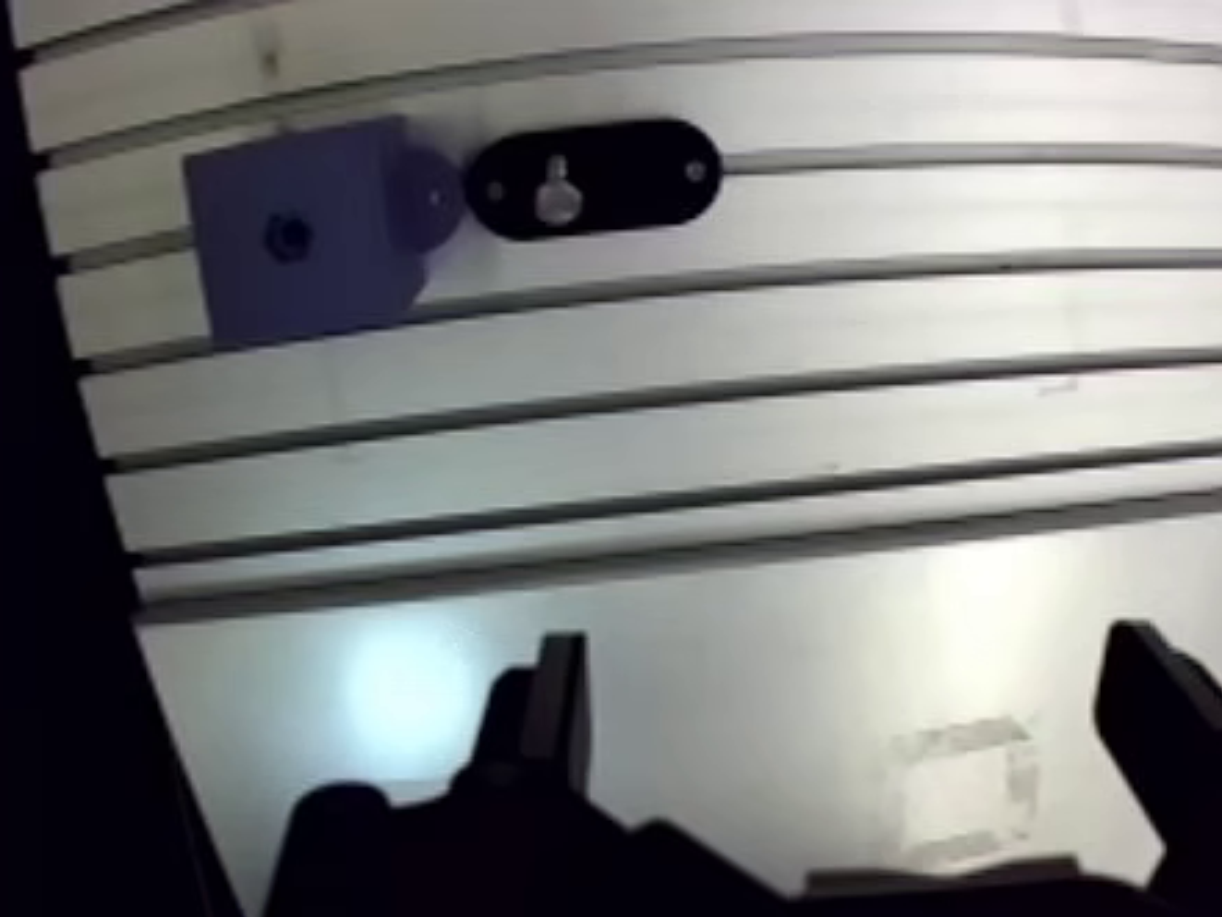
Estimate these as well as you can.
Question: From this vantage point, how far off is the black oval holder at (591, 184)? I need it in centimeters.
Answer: 41.8 cm

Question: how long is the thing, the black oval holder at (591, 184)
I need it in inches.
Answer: 4.2 in

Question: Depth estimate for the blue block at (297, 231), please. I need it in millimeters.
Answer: 371 mm

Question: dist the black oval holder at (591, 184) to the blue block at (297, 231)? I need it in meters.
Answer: 0.121 m

